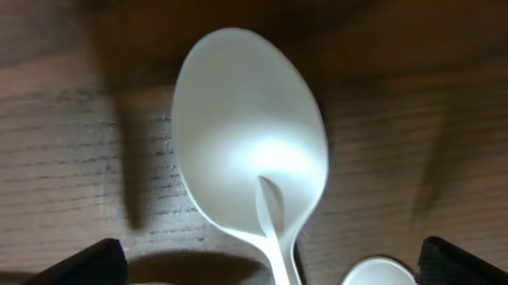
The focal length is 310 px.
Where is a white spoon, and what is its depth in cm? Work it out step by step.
Location: (251, 140)
Endpoints: (181, 176), (326, 176)
Span in pixels = 326 − 181 = 145 px
True span ≈ 4.1 cm
Distance from the camera = focal length × true span / span in pixels = 310 × 4.1 / 145 = 8.8 cm
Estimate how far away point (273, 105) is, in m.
0.078
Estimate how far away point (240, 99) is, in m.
0.078
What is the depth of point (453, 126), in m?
0.086
